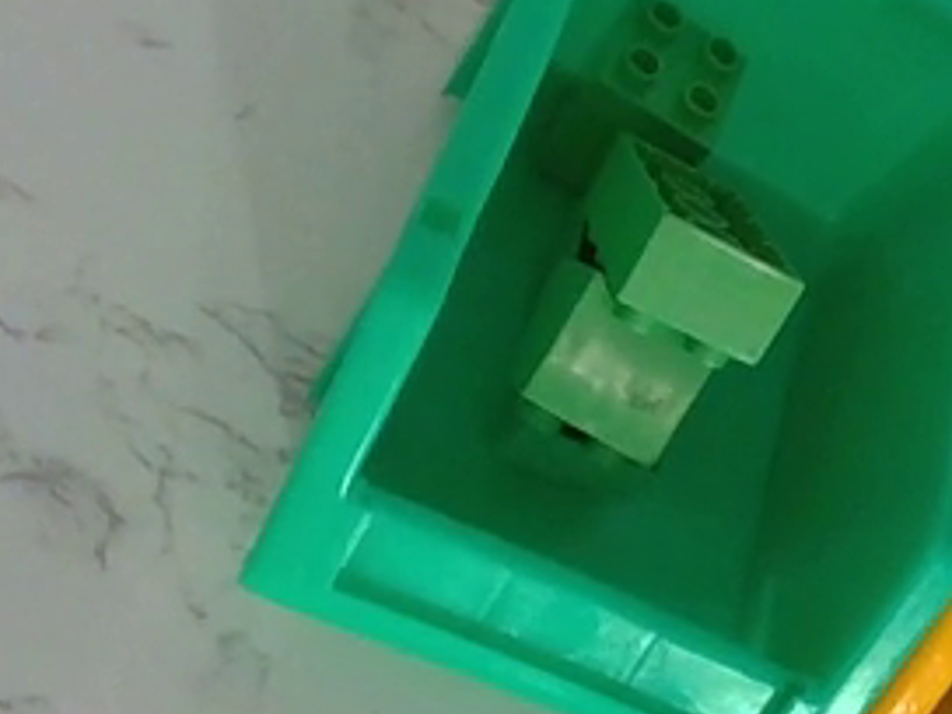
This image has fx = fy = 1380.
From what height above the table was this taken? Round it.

11 inches

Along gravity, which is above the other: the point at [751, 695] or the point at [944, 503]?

The point at [944, 503]

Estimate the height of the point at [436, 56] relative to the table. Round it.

0 inches

